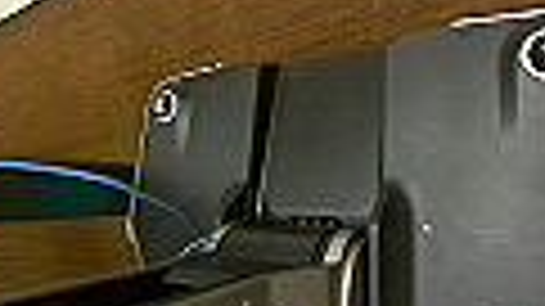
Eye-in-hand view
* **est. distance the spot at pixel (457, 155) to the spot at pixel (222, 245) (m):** 0.268
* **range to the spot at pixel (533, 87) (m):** 0.383
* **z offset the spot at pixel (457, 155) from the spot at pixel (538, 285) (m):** 0.054
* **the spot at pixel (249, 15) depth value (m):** 0.898
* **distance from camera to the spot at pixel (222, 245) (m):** 0.450
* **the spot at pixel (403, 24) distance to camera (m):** 0.700
